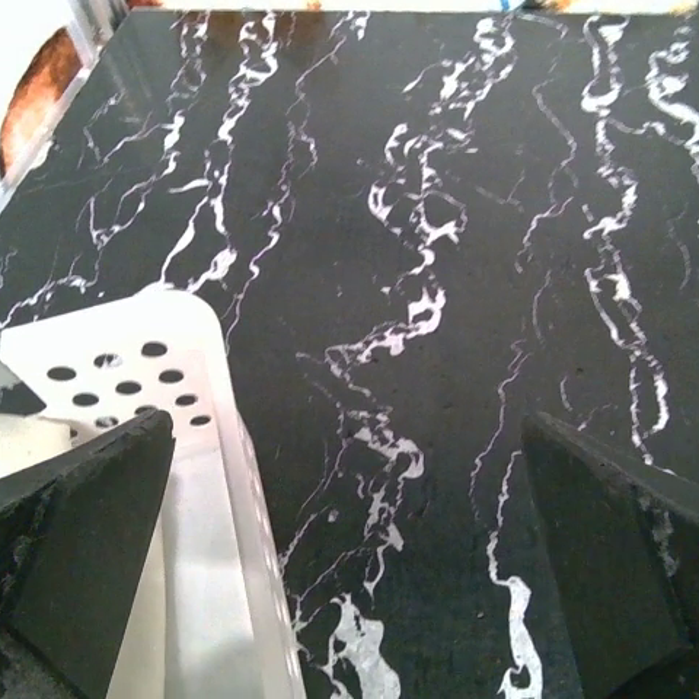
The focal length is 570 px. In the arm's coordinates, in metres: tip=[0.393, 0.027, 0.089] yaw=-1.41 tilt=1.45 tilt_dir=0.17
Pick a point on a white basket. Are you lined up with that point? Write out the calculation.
White basket: pixel (141, 366)
Where the gripper would land if lowered straight down: (359, 521)
Offset right in the image ≈ -0.067 m
Offset up in the image ≈ 0.030 m
Image right, in the arm's axes = (cos(yaw), sin(yaw)) = (cos(-1.41), sin(-1.41)) = (0.160, -0.987)
Image up, in the arm's axes = (-sin(yaw), cos(yaw)) = (0.987, 0.160)
Move = offset right × image right + offset up × image up = -0.067 × (0.160, -0.987) + 0.030 × (0.987, 0.160) = (0.019, 0.071) m
Target = tip + move = (0.393, 0.027) + (0.019, 0.071) = (0.412, 0.098) m
Distance to move = √(0.019² + 0.071²) = 0.073 m
Lined up (within 0.02 m)? 0.073 ≥ 0.02, so no
